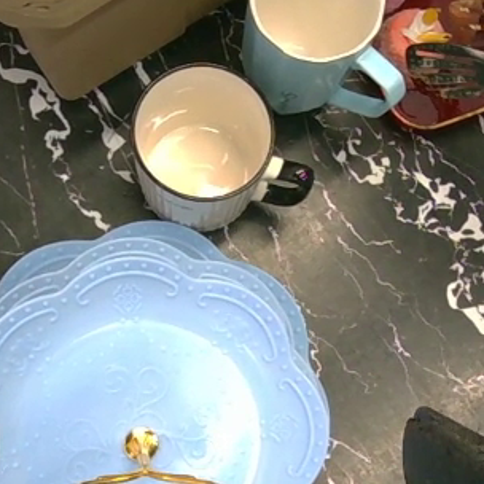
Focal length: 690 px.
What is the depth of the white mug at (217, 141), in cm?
42.5
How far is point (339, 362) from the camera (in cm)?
50.9
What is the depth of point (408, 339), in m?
0.513
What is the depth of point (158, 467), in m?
0.295
